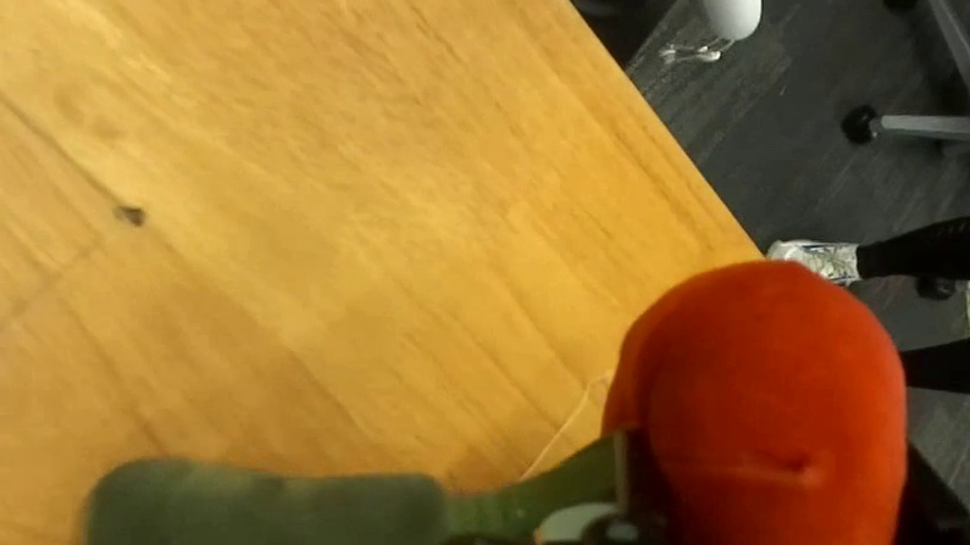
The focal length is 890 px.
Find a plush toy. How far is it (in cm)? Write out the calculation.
Location: (759, 373)
Edge pixels: (659, 466), (903, 477)
Apparent size = √((903 − 659)² + (477 − 466)²) = 244 px
Physical size ≈ 3.9 cm
Depth = focal length × physical size / apparent size = 890 × 3.9 / 244 = 14.2 cm
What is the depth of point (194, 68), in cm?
21.0
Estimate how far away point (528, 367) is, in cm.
25.8
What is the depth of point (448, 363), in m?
0.243
